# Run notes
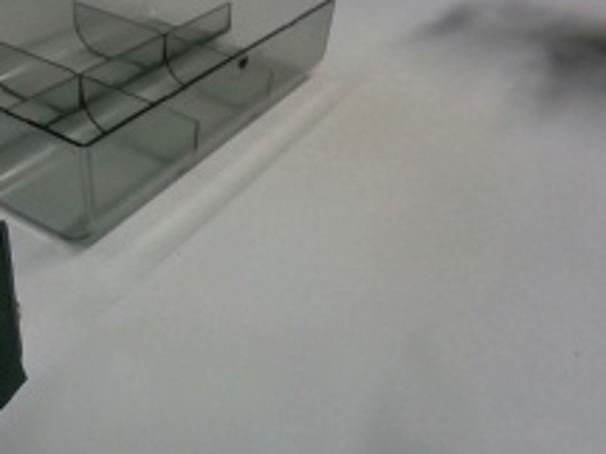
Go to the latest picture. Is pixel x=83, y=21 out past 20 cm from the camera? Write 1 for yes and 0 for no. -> 1
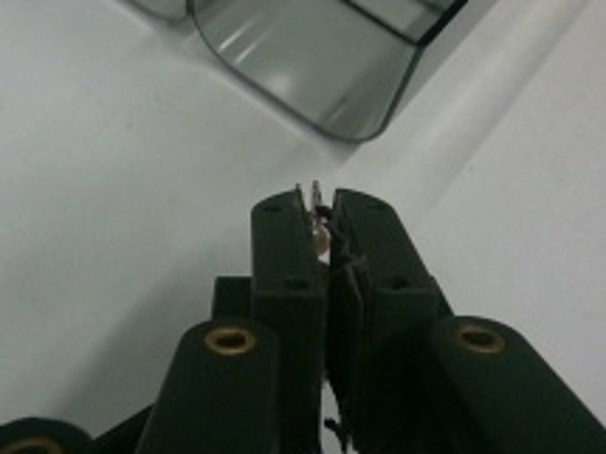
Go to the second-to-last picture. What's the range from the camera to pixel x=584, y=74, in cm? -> Around 39.6 cm
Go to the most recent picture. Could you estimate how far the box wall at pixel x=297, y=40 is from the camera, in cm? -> Around 14.8 cm
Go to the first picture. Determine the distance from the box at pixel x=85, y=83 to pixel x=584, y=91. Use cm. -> Around 28.7 cm
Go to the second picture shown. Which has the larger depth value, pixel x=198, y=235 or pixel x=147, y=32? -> Pixel x=147, y=32
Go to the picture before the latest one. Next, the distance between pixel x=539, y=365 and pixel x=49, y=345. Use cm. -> Around 15.4 cm
